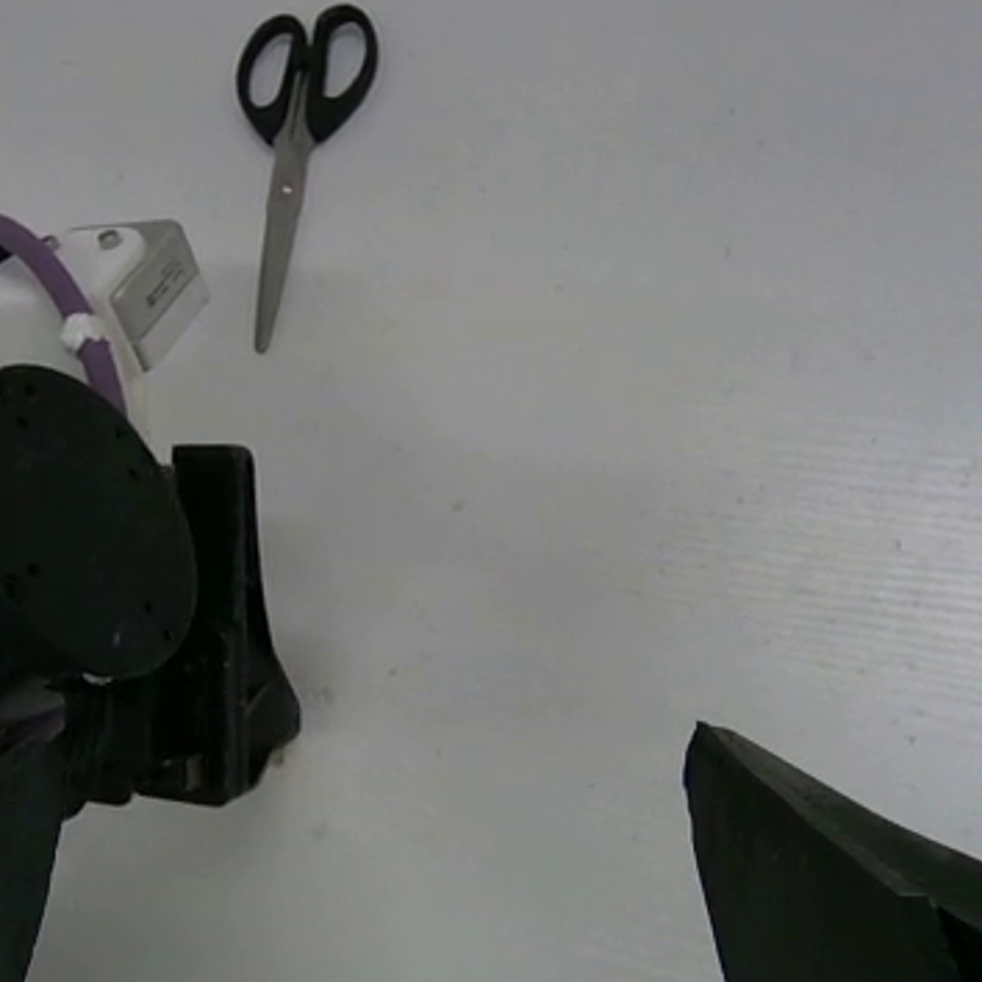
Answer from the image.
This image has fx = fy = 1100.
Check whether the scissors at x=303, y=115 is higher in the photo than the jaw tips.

Yes.

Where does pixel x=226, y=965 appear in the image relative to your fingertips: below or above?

Pixel x=226, y=965 appears below the fingertips in the image.

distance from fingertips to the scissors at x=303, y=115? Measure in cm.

38.9 centimetres in a straight line.

